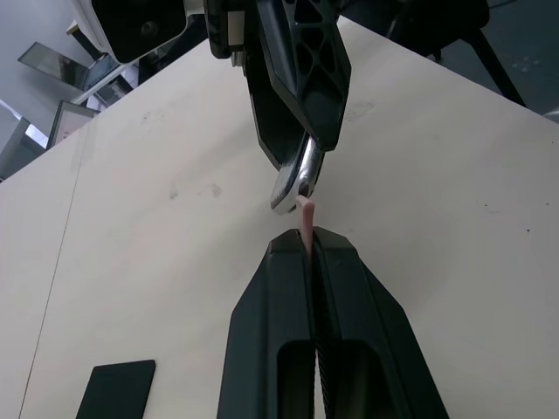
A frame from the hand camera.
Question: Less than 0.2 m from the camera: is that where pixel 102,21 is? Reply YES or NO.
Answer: YES

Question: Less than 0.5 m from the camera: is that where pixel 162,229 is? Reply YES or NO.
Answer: YES

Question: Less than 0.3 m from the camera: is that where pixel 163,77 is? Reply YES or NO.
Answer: NO

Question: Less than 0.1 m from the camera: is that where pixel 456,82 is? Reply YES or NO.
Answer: NO

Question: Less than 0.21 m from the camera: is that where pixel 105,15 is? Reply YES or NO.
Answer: YES

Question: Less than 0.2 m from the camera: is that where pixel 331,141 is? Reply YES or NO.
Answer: YES

